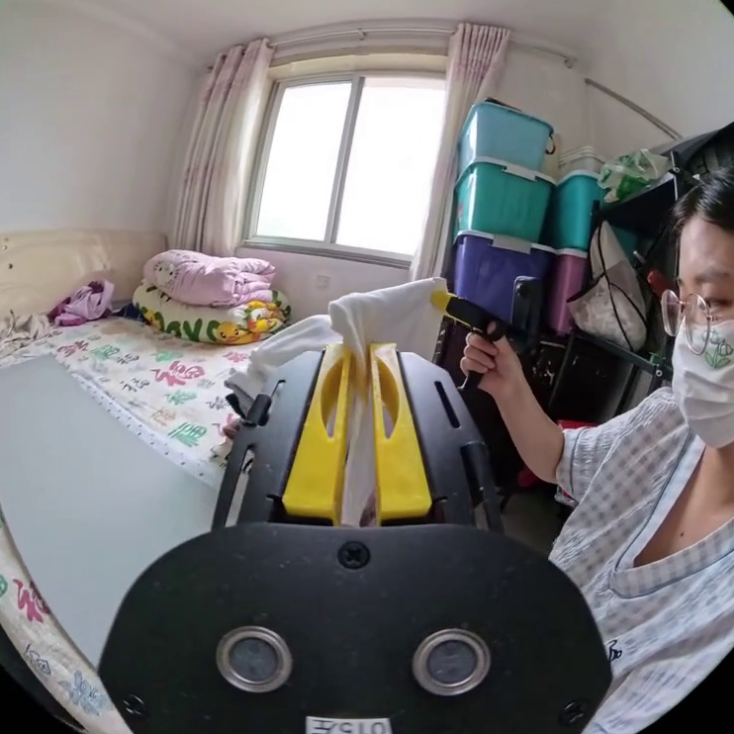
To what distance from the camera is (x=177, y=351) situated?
114.1 centimetres

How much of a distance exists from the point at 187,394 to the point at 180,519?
0.525m

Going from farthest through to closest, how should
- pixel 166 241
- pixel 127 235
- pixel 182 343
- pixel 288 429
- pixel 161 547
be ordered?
pixel 166 241 → pixel 127 235 → pixel 182 343 → pixel 161 547 → pixel 288 429

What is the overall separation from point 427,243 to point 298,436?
1.470 metres

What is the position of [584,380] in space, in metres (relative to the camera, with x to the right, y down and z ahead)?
(0.857, 0.075, 0.902)

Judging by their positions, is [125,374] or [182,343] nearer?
[125,374]

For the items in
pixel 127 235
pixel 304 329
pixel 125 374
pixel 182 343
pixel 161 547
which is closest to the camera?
pixel 161 547

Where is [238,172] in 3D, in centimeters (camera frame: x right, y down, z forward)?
(-93.4, -138.4, 155.1)

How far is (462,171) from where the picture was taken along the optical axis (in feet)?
3.485

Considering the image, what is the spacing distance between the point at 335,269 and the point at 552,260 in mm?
1251

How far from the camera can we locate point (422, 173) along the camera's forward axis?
1.538 meters

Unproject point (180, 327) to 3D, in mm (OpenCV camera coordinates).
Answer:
(-1026, -193, 1305)

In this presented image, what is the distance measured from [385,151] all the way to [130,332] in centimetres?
199.3

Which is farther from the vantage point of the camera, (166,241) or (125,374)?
(166,241)

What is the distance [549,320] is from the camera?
38.89 inches

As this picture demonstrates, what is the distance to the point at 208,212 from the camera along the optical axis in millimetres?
1643

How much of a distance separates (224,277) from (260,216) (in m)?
1.055

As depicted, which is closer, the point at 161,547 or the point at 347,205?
the point at 161,547

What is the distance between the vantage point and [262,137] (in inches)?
64.03

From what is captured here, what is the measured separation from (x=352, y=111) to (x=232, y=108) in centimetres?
91.6

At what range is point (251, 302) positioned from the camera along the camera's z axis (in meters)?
1.392

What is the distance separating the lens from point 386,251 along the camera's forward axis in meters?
1.747

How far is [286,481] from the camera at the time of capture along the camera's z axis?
68mm
